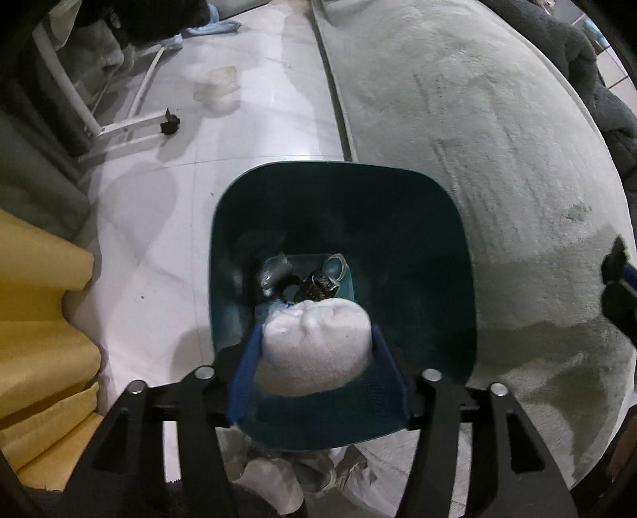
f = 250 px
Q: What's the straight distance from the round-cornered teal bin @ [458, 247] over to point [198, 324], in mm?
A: About 428 mm.
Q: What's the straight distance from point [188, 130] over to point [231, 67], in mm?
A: About 269 mm.
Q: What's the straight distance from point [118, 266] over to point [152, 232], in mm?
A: About 109 mm.
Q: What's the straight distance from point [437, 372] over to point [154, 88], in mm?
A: About 841 mm.
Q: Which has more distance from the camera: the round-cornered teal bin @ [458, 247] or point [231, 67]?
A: Point [231, 67].
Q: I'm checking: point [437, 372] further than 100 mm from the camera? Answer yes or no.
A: No.
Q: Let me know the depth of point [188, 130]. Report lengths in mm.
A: About 455 mm.
